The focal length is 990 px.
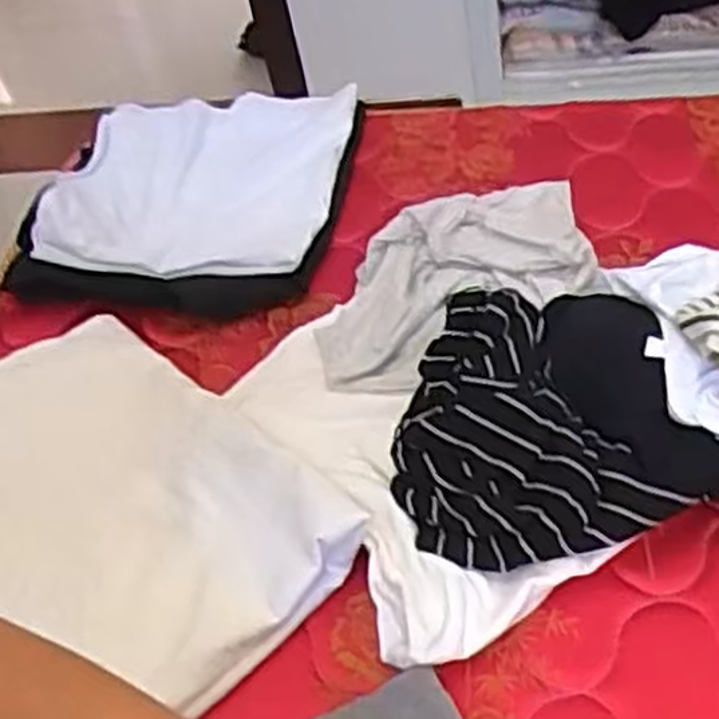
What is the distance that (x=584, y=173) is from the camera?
0.928 meters

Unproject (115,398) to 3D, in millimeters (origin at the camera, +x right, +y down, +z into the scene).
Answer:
(-175, 29, 771)

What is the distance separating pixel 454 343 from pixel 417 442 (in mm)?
84

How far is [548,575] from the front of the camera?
60.4cm

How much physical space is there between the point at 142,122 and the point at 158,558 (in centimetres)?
49.0

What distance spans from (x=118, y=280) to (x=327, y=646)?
1.258 feet

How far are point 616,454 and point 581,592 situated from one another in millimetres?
92

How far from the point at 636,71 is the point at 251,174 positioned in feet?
4.381

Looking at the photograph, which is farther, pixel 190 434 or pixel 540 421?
pixel 190 434

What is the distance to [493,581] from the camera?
60.6 cm

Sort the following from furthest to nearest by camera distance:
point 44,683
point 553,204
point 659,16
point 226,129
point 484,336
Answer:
point 659,16
point 226,129
point 553,204
point 484,336
point 44,683

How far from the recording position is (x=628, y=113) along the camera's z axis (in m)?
0.984

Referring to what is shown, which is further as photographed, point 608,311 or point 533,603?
point 608,311

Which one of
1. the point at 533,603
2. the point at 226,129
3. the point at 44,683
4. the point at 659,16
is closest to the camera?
the point at 44,683

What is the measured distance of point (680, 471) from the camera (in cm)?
61.4

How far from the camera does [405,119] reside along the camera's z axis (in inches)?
39.99

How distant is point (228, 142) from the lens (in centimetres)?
99.1

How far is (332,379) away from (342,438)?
50mm

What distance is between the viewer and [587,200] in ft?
2.996

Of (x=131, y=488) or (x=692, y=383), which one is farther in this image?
(x=131, y=488)

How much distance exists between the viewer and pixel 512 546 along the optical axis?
61.1cm

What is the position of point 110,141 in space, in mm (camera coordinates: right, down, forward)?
(-228, -205, 992)

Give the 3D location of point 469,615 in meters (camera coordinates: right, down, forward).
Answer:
(0.067, 0.154, 0.590)
